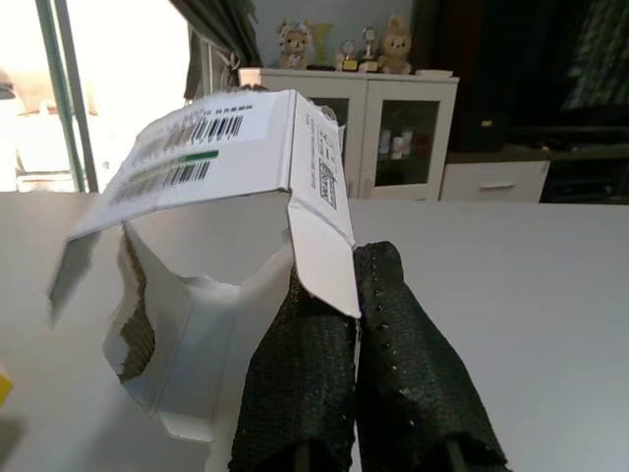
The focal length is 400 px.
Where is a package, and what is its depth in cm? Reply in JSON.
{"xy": [243, 143], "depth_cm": 10.3}
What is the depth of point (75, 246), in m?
0.103
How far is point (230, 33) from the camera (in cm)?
119.0
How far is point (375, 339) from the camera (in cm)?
6.4
